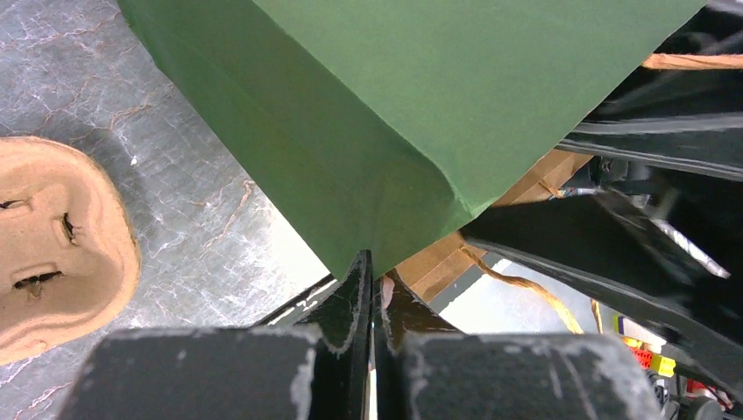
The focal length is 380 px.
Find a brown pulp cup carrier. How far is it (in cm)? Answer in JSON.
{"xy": [68, 244], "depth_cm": 22.4}
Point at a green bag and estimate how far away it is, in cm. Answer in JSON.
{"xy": [385, 105], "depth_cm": 9.8}
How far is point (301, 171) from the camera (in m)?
0.154
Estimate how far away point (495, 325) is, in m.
0.509
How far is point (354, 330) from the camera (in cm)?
7.5
